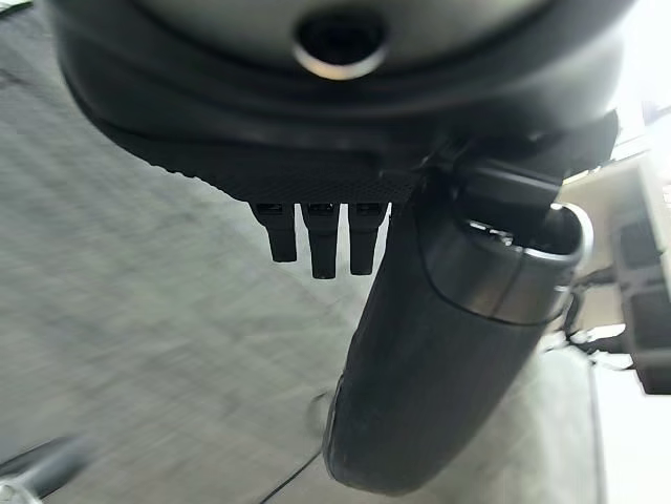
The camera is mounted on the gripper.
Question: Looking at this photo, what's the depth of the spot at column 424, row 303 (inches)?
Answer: roughly 3 inches

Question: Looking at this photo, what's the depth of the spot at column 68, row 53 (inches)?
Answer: roughly 2 inches

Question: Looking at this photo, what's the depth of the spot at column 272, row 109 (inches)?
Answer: roughly 2 inches

